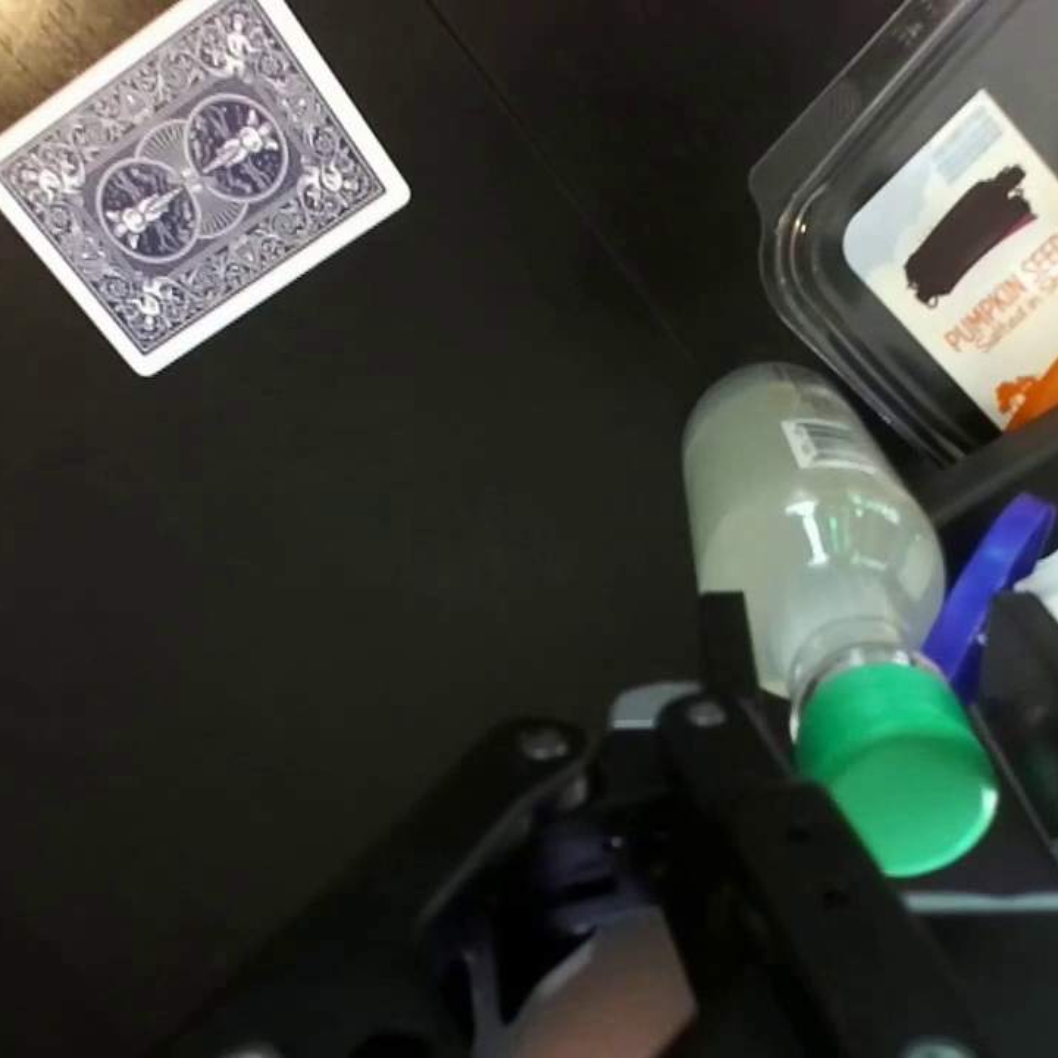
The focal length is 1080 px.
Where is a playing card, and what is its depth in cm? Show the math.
Location: (193, 174)
Edge pixels: (54, 273), (331, 75)
Size in the image = √((331 − 54)² + (273 − 75)²) = 340 px
True size ≈ 8.9 cm
Distance from the camera = focal length × true size / size in the image = 1080 × 8.9 / 340 = 28.3 cm
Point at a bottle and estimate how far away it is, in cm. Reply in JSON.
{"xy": [813, 534], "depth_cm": 18.7}
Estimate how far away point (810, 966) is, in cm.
7.7
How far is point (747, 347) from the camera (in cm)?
28.7
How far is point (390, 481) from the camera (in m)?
0.301
